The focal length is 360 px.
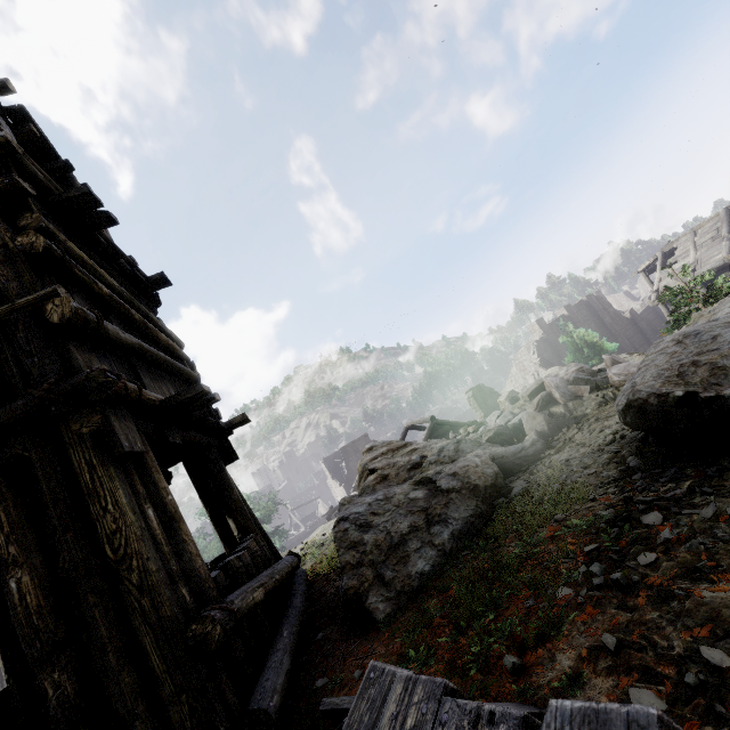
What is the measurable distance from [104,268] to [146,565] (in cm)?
446

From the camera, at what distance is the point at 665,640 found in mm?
1694

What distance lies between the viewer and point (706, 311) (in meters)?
5.23

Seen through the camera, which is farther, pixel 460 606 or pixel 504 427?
pixel 504 427

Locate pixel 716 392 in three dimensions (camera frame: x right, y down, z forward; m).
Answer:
(2.60, 0.21, 2.70)

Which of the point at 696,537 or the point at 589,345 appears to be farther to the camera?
the point at 589,345

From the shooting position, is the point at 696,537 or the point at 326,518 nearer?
the point at 696,537

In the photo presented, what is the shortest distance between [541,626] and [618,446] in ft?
9.27

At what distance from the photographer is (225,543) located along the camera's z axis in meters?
5.73

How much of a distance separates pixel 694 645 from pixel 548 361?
3858 cm

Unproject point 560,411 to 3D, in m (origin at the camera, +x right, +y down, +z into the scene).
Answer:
(3.57, 0.84, 6.65)

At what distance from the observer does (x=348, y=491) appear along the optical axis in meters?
43.7

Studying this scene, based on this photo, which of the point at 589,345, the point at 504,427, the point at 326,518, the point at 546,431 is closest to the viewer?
the point at 546,431

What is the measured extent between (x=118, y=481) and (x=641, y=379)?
14.8 ft

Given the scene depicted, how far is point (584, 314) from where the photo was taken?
137ft

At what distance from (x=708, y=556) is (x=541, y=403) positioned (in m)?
5.14

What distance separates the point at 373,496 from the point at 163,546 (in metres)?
2.65

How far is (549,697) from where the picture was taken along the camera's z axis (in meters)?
1.75

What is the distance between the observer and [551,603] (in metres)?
2.30

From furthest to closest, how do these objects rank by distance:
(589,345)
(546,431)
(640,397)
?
(589,345)
(546,431)
(640,397)

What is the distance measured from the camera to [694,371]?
3.03 meters

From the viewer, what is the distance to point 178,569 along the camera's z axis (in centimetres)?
286

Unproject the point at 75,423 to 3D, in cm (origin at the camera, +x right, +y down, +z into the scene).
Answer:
(-220, 45, 277)
